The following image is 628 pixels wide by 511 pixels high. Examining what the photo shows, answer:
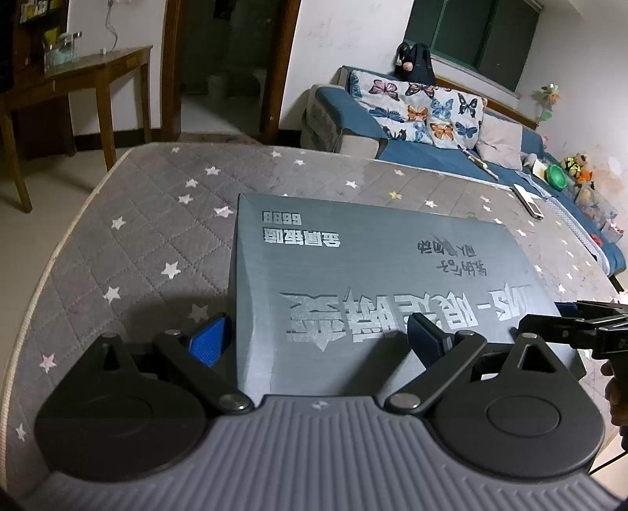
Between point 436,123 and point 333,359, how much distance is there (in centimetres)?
214.9

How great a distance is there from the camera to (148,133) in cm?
175.3

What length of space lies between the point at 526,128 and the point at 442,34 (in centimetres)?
131.1

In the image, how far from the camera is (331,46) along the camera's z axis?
1.666 m

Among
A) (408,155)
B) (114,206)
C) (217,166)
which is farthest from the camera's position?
(408,155)

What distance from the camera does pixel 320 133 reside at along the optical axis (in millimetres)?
1547

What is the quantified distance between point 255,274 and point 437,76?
280.6 centimetres

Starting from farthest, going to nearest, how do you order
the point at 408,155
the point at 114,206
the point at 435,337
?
the point at 408,155
the point at 114,206
the point at 435,337

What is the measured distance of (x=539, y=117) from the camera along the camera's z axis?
8.139 feet

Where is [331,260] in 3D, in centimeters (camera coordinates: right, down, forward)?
(0.7, 0.8, 17.7)

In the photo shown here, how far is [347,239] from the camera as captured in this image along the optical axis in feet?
0.628

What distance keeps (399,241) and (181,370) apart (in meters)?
0.169

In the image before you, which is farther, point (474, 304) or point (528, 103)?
point (528, 103)

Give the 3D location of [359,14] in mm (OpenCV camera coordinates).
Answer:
(272, -1575, 1523)

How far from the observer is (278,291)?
15.4 centimetres

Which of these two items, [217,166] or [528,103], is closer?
[217,166]

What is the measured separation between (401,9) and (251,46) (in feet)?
6.886

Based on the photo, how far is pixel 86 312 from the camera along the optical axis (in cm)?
23.2

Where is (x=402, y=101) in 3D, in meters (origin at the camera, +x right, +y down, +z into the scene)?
(0.563, -0.977, 1.759)

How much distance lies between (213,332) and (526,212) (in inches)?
32.16

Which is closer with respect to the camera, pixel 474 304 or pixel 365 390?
pixel 365 390

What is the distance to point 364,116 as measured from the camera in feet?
4.386

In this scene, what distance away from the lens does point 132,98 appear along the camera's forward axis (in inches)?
61.09
